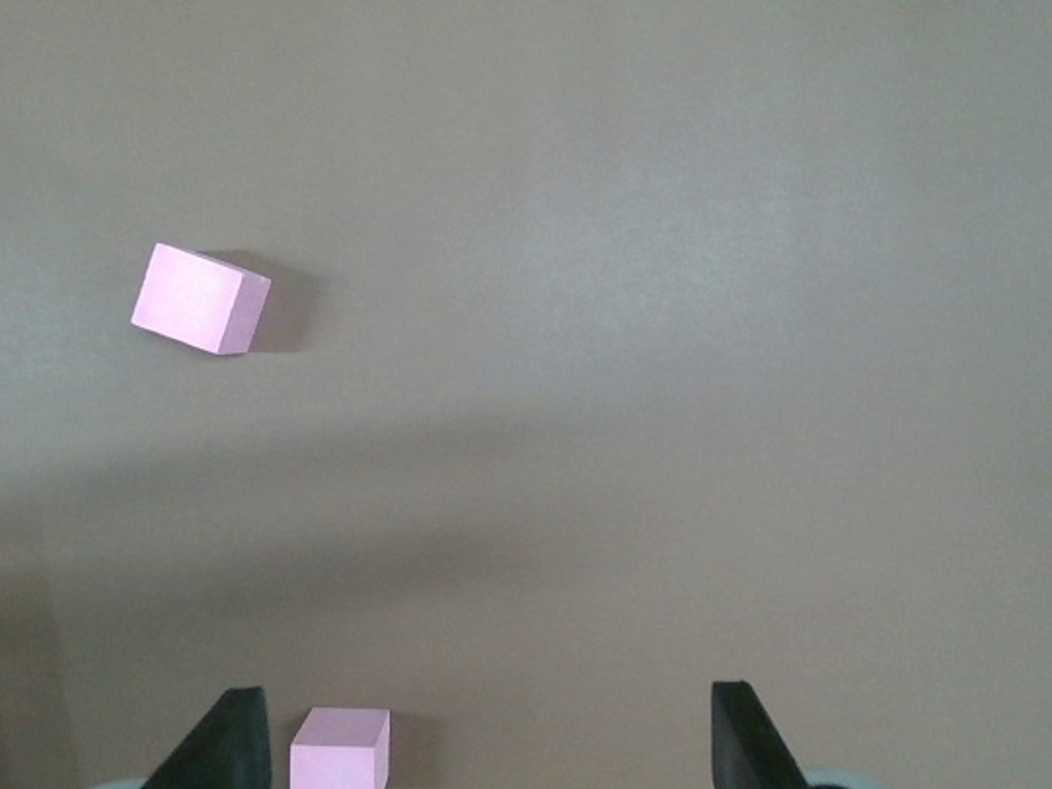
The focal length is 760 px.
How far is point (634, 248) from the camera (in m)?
0.567
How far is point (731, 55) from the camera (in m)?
0.552
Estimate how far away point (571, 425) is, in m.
0.582
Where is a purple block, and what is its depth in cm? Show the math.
Pixel: (201, 300)
Opposite edges: (186, 344), (214, 259)
Apparent span = √((214 - 186)² + (344 - 259)²) = 89 px
Physical span ≈ 6.1 cm
Distance = focal length · physical span / apparent span = 760 · 6.1 / 89 = 52.1 cm
